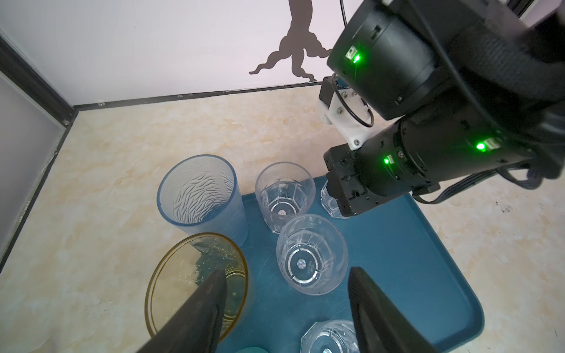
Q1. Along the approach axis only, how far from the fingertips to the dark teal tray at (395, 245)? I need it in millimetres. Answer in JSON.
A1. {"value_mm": 173}

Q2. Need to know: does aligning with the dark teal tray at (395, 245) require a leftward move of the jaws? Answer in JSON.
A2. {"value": false}

